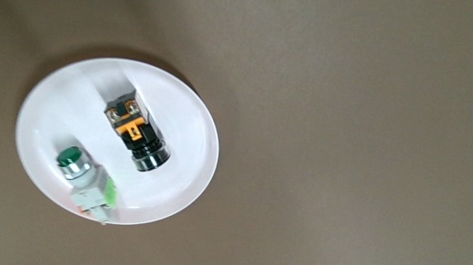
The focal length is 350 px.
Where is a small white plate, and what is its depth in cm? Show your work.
Location: (62, 115)
Opposite edges: (16, 141), (217, 141)
Size in the image = 217 - 16 = 201 px
True size ~ 18.2 cm
Depth = focal length * true size / size in the image = 350 * 18.2 / 201 = 31.7 cm
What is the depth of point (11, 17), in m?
0.269
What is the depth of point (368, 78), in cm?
33.5
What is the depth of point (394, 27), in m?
0.309
